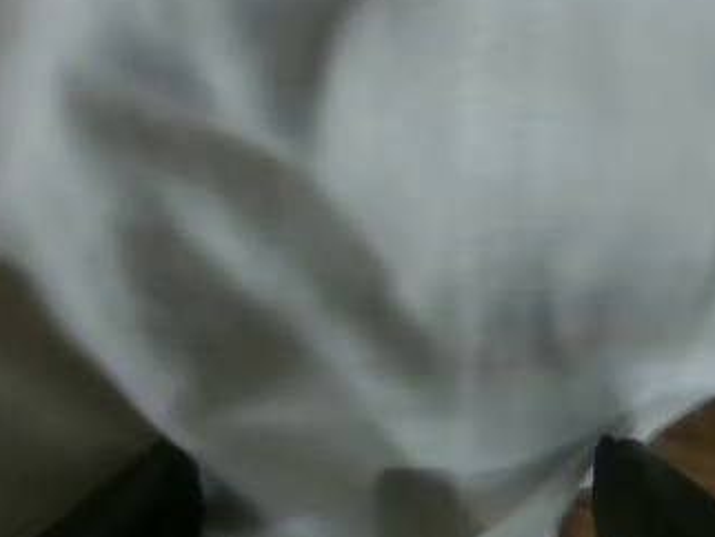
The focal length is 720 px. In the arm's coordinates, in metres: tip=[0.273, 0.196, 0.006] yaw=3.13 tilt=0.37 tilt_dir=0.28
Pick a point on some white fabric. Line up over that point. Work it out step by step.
White fabric: pixel (423, 205)
Where the gripper would land: (435, 417)
Gap right in the image: about -0.003 m
Gap up in the image: about 0.033 m
Image right, in the arm's axes = (cos(yaw), sin(yaw)) = (cos(3.13), sin(3.13)) = (-1.000, 0.012)
Image up, in the arm's axes = (-sin(yaw), cos(yaw)) = (-0.012, -1.000)
Move = gap right * image right + gap up * image up = -0.003 * (-1.000, 0.012) + 0.033 * (-0.012, -1.000) = (0.003, -0.033) m
Goal = tip + move = (0.273, 0.196) + (0.003, -0.033) = (0.276, 0.163) m
Distance to move = sqrt(0.003^2 + (-0.033)^2) = 0.033 m
Lined up before moving (within 0.02 m)? 0.033 >= 0.02, so no
